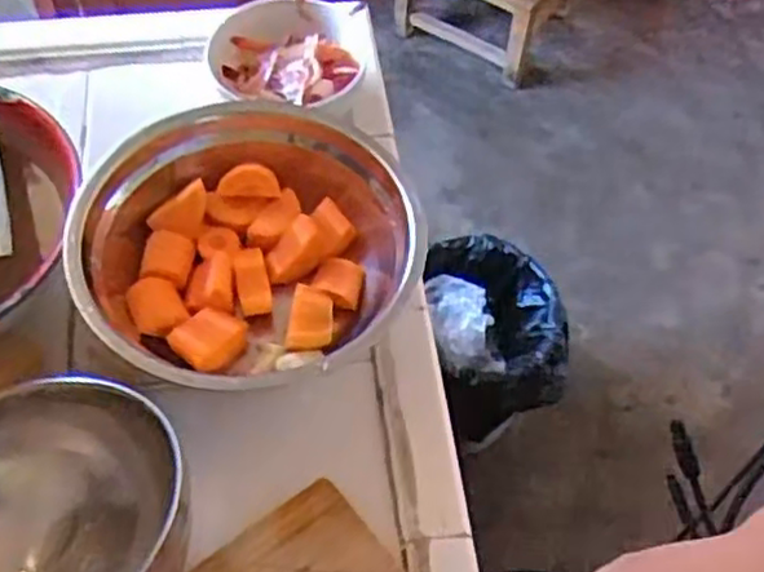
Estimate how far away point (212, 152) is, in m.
0.509
